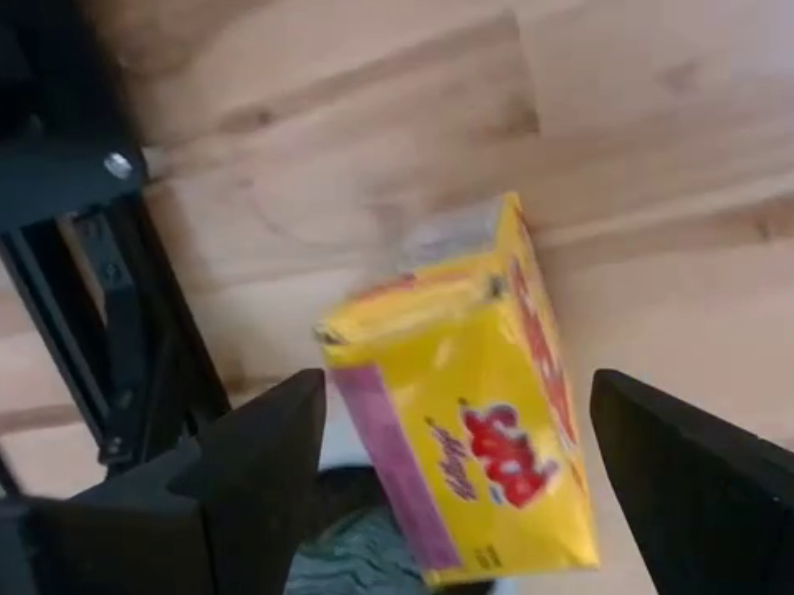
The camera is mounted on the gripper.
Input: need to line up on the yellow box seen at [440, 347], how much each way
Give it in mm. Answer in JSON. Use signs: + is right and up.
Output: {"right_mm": -5, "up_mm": 11}
